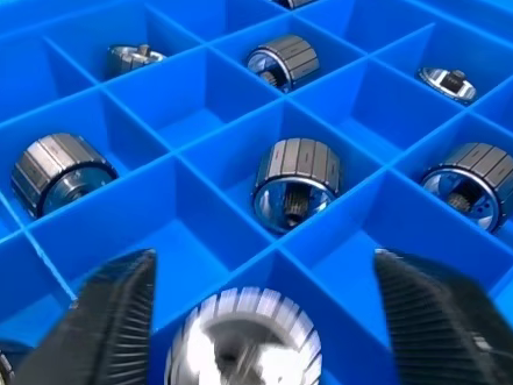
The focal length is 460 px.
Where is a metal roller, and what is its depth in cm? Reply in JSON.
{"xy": [243, 372], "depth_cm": 10.0}
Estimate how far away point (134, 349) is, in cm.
8.1
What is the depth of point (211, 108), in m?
0.222
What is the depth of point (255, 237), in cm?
14.6
